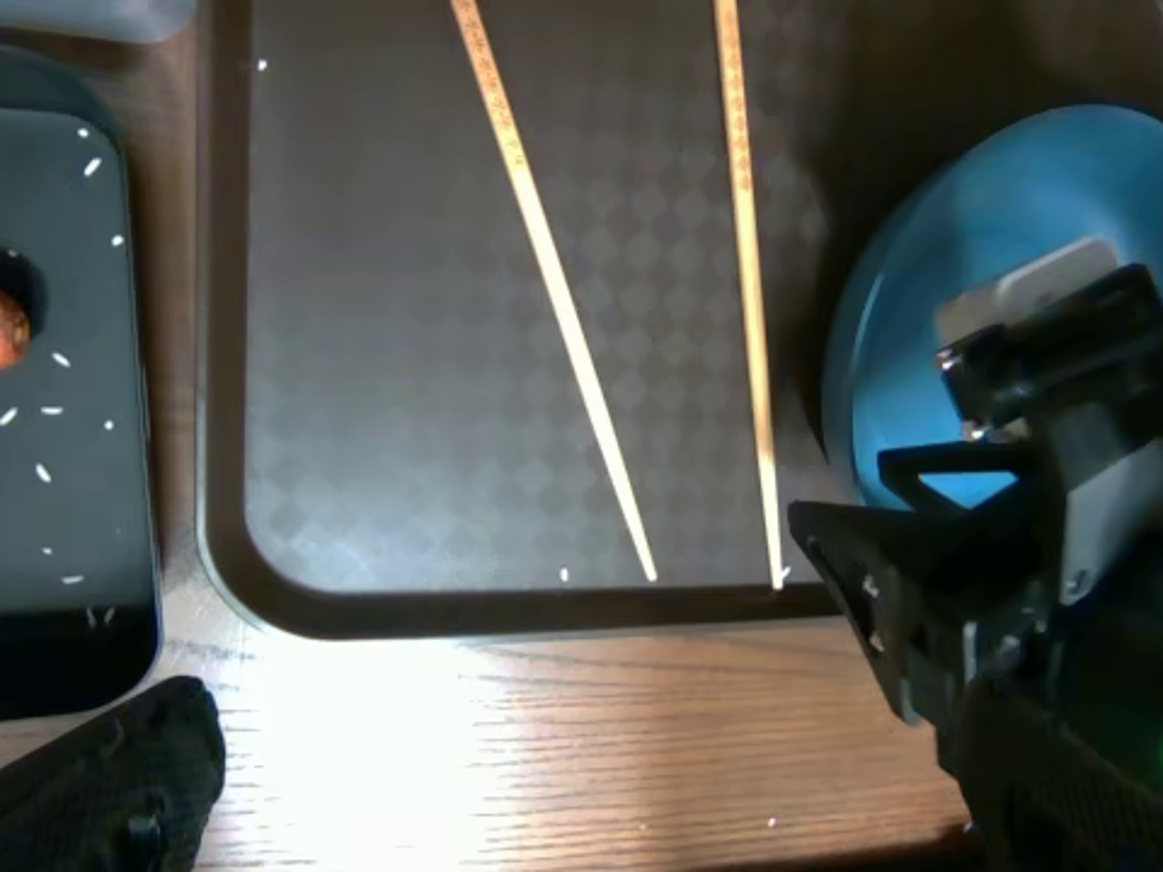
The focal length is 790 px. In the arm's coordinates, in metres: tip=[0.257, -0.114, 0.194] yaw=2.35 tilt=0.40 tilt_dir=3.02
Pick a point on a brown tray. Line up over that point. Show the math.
Brown tray: pixel (405, 492)
Where the gripper would land: (399, 417)
Error right in the image ≈ 0.002 m
Error up in the image ≈ -0.028 m
Image right, in the arm's axes = (cos(yaw), sin(yaw)) = (cos(2.35), sin(2.35)) = (-0.703, 0.711)
Image up, in the arm's axes = (-sin(yaw), cos(yaw)) = (-0.711, -0.703)
Move = error right × image right + error up × image up = 0.002 × (-0.703, 0.711) + (-0.028) × (-0.711, -0.703) = (0.019, 0.021) m
Goal = tip + move = (0.257, -0.114) + (0.019, 0.021) = (0.276, -0.093) m
Distance to move = √(0.019² + 0.021²) = 0.028 m
Lined up before moving (within 0.02 m)? 0.028 ≥ 0.02, so no
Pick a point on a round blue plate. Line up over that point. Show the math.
Round blue plate: pixel (1089, 170)
Where the gripper would land: (399, 417)
Error right in the image ≈ 0.274 m
Error up in the image ≈ 0.095 m
Image right, in the arm's axes = (cos(yaw), sin(yaw)) = (cos(2.35), sin(2.35)) = (-0.703, 0.711)
Image up, in the arm's axes = (-sin(yaw), cos(yaw)) = (-0.711, -0.703)
Move = error right × image right + error up × image up = 0.274 × (-0.703, 0.711) + 0.095 × (-0.711, -0.703) = (-0.260, 0.128) m
Goal = tip + move = (0.257, -0.114) + (-0.260, 0.128) = (-0.003, 0.014) m
Distance to move = √((-0.260)² + 0.128²) = 0.290 m
Lined up before moving (within 0.02 m)? 0.290 ≥ 0.02, so no
